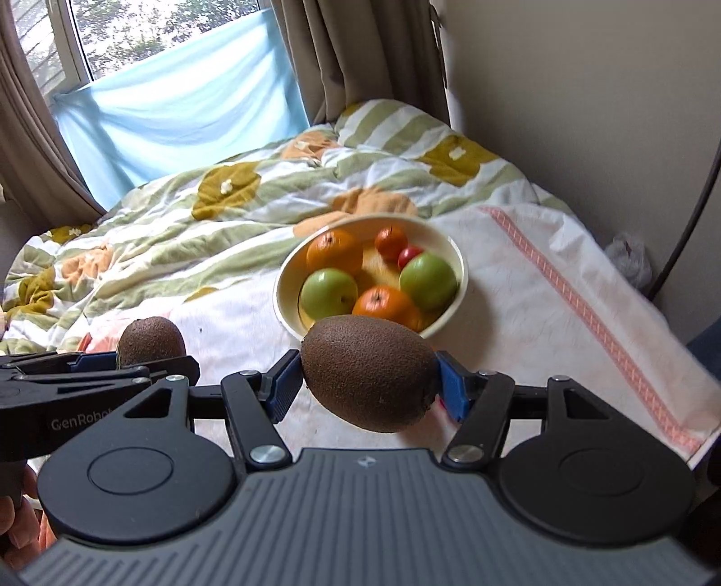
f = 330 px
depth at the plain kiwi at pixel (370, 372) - 113 millimetres
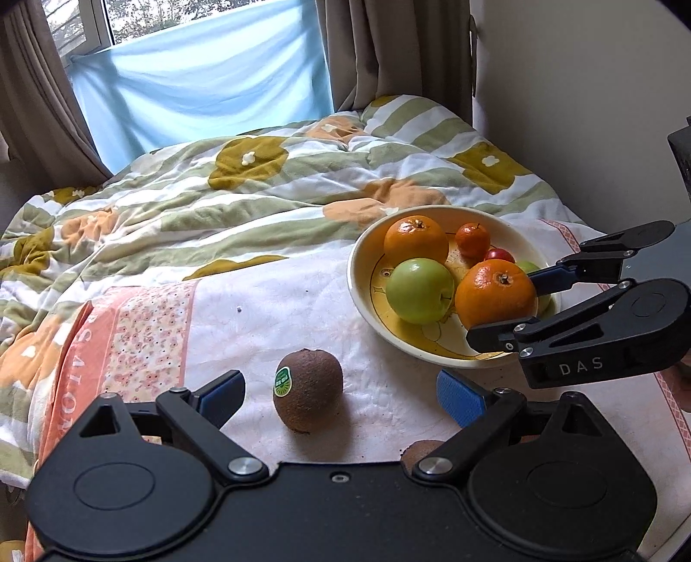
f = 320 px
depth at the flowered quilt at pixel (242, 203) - 738 millimetres
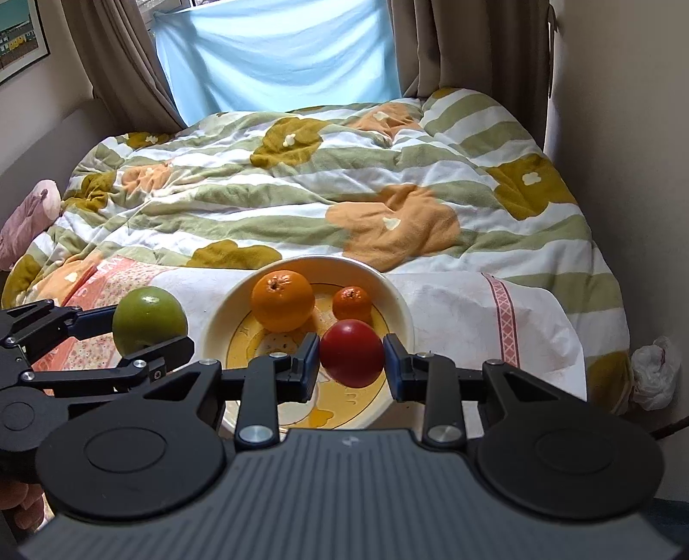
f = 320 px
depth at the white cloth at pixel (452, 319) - 295 millimetres
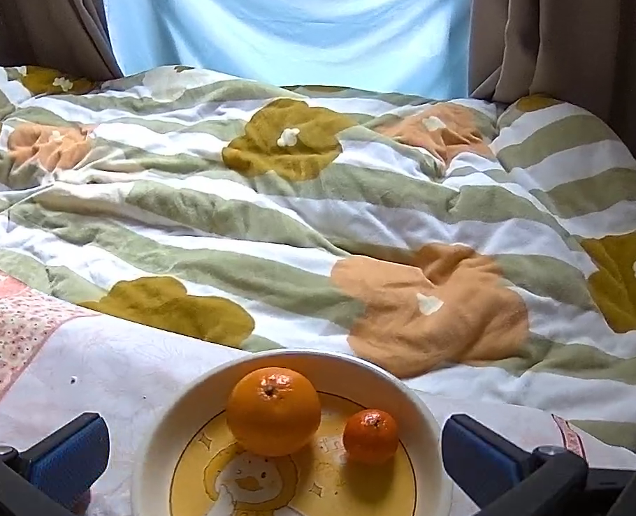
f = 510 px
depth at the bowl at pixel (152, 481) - 295 millimetres
